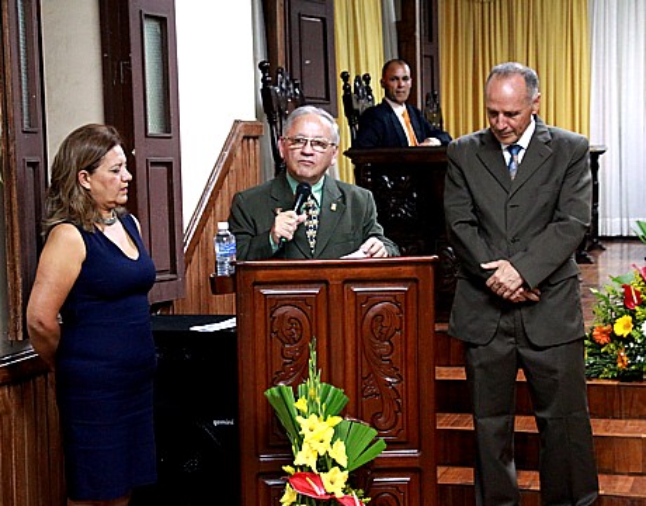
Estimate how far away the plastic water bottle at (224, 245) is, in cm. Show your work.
Edges: (225, 221), (224, 275)
Real size across the view ≈ 16.9 cm
Size in the image = √((225 - 224)² + (275 - 221)²) = 54 px
Focal length ≈ 1180 px
Depth = focal length × real size / size in the image = 1180 × 16.9 / 54 = 369.3 cm
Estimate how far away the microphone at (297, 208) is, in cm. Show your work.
Edges: (302, 182), (283, 244)
Real size across the view ≈ 19.6 cm
Size in the image = √((302 - 283)² + (244 - 182)²) = 65 px
Depth = focal length × real size / size in the image = 1180 × 19.6 / 65 = 355.8 cm
